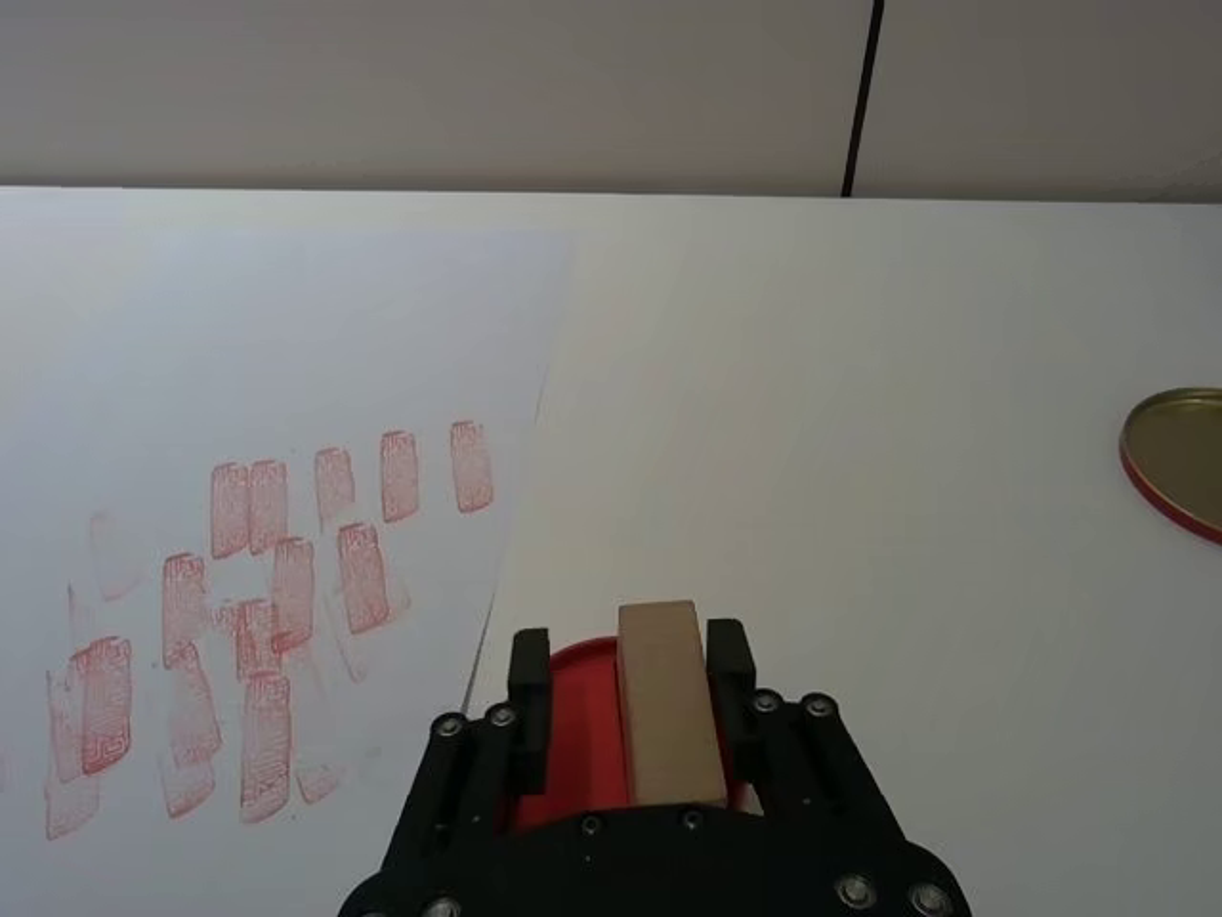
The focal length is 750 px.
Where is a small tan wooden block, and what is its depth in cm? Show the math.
Position in the image: (673, 753)
Edges: (620, 711), (709, 701)
Size in the image = √((709 − 620)² + (711 − 701)²) = 90 px
Physical size ≈ 1.9 cm
Distance = focal length × physical size / size in the image = 750 × 1.9 / 90 = 15.8 cm
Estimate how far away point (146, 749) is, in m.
0.205
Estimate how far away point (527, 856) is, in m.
0.109
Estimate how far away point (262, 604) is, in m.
0.233
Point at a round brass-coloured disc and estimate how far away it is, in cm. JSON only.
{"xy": [1173, 430], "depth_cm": 24.8}
